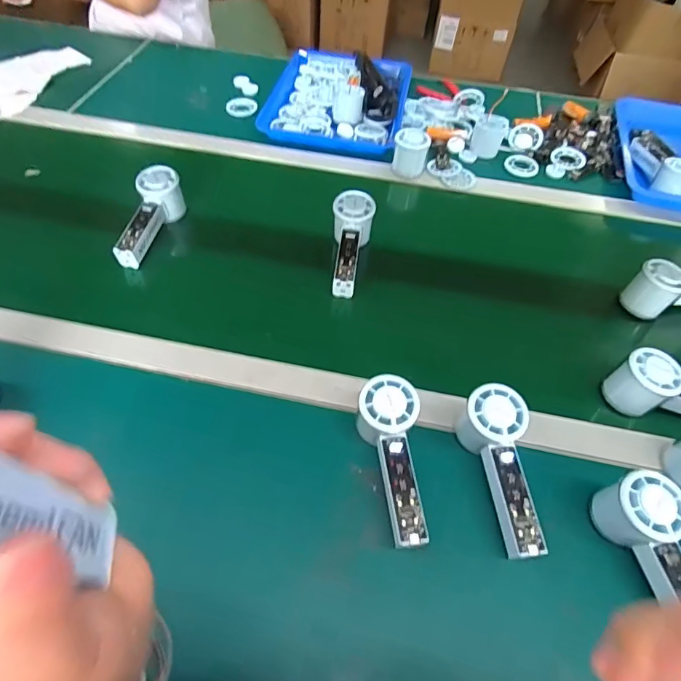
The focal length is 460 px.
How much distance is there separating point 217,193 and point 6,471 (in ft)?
2.302

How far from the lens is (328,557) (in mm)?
421

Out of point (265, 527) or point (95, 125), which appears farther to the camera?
point (95, 125)

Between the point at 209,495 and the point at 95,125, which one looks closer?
the point at 209,495

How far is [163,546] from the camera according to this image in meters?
0.402

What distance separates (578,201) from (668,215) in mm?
143

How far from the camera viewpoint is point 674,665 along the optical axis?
0.133m

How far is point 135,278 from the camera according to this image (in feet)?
2.070

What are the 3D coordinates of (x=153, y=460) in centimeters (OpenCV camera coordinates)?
(-17.8, 11.5, 43.7)

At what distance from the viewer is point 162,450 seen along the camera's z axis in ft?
1.450

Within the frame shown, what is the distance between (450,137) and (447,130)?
0.057 ft

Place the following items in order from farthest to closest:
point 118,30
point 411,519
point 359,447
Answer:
point 118,30 > point 359,447 > point 411,519

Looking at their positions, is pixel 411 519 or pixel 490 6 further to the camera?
pixel 490 6

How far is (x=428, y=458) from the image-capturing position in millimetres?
473

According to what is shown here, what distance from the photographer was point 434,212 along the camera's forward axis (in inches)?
32.32

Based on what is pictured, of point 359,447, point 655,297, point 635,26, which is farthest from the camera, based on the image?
point 635,26

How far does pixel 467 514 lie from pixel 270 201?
0.599m

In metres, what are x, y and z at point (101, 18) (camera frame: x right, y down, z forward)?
(-0.611, -0.822, 1.168)

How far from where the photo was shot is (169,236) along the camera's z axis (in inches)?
27.78

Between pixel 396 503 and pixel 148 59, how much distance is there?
1.036 meters

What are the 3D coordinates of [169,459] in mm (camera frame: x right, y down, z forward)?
(-166, 115, 442)

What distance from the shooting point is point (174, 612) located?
37.7 centimetres

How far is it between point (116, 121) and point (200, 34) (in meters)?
0.522
